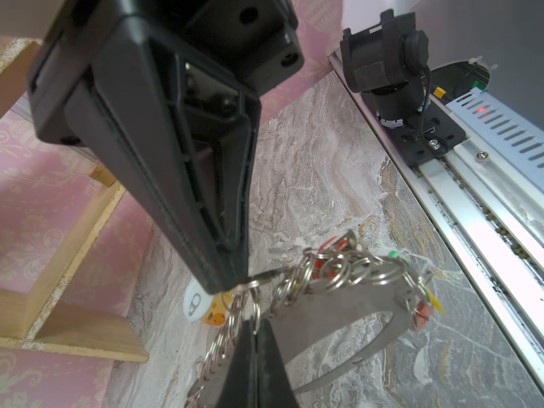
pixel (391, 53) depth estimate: 26.8 centimetres
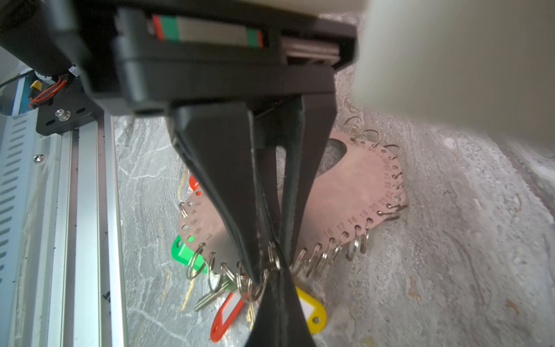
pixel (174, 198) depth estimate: 18.5 centimetres
